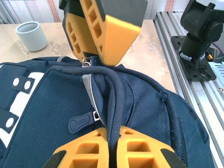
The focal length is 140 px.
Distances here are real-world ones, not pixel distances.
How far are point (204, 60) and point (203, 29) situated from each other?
0.120 meters

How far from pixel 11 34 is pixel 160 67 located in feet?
1.970

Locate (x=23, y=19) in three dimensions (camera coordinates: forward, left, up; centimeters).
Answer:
(67.6, 43.4, 32.1)

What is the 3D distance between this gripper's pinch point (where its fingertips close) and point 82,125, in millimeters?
28

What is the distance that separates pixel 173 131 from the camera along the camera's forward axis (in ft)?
0.318

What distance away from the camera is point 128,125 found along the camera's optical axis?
0.327 feet

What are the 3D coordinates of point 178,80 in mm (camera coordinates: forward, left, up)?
(362, -180, 9)

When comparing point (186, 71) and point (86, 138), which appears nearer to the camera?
point (86, 138)

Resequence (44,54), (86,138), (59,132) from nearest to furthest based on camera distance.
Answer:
1. (86,138)
2. (59,132)
3. (44,54)

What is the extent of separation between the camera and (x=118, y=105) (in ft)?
0.261

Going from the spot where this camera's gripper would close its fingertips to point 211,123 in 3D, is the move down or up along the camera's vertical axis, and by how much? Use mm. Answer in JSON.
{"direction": "down", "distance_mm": 48}

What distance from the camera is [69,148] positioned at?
0.215ft

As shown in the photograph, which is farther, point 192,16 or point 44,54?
point 44,54

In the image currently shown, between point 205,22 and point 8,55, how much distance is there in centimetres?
58.7

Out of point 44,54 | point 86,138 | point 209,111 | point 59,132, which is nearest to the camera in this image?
point 86,138

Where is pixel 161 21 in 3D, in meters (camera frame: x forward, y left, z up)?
(0.564, -0.210, 0.258)

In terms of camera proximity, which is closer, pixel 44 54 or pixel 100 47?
pixel 100 47

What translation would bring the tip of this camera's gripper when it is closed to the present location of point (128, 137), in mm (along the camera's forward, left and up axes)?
(-19, -8, 6)

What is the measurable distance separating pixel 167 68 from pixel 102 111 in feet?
1.136

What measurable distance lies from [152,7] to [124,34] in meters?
0.616

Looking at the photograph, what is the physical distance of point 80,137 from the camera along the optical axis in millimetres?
75

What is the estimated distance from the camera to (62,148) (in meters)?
0.066

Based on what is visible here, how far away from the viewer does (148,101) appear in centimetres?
10.9

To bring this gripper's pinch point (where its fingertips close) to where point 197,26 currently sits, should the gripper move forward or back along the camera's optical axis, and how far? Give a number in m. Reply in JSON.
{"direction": "forward", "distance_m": 0.204}

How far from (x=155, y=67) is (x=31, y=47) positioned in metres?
0.407

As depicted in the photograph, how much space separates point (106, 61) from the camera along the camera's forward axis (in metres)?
0.105

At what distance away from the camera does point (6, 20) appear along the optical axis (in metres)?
0.683
